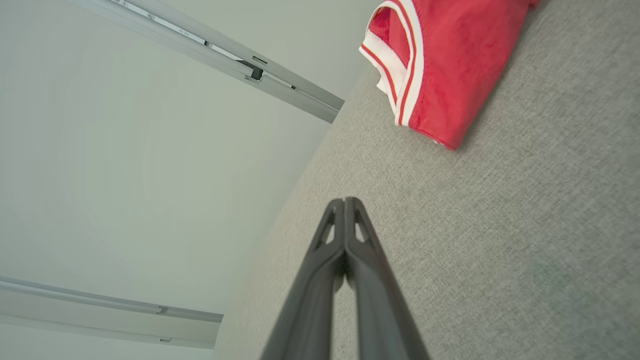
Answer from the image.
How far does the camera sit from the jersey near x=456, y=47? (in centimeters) 17.6 centimeters.
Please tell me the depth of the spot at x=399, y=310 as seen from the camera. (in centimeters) 6.2 centimeters.
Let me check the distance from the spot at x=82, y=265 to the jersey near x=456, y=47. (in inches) 47.8 inches.
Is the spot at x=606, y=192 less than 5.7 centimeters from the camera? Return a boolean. False
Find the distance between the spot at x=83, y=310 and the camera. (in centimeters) 104.3 centimeters.
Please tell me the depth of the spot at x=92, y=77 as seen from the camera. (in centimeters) 65.8 centimeters.
